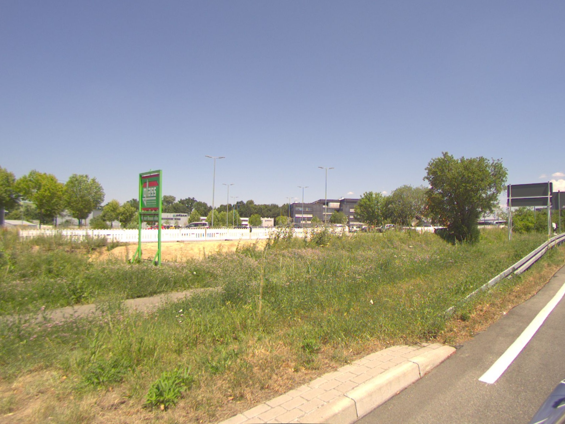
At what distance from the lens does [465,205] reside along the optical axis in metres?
31.0

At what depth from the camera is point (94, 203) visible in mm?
70501

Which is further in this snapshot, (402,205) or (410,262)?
(402,205)

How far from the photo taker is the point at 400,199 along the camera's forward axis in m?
66.4

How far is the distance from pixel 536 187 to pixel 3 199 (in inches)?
2646

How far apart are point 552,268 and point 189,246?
23.0 metres

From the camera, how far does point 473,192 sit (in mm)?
28490

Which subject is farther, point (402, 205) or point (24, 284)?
point (402, 205)

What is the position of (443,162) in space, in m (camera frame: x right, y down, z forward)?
(14.14, -4.16, 30.39)

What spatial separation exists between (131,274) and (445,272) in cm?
851

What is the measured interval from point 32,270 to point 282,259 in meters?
8.48

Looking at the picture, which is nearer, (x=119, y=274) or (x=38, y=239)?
(x=119, y=274)

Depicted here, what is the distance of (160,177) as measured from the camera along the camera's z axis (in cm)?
1241

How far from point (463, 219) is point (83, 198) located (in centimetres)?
6442

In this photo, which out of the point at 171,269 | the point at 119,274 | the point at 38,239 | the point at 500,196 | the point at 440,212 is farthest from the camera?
the point at 500,196

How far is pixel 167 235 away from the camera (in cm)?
2947

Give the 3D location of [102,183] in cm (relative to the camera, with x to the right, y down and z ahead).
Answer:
(-3566, -545, 7055)

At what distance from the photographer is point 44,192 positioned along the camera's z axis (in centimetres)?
5459

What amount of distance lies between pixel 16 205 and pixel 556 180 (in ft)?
238

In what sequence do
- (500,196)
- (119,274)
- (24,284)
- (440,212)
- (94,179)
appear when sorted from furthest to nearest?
1. (94,179)
2. (500,196)
3. (440,212)
4. (119,274)
5. (24,284)

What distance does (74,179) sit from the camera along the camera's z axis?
67619 mm

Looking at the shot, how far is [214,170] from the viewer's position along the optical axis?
46.9 metres

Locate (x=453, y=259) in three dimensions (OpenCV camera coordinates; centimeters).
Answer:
(523, 140, 1056)
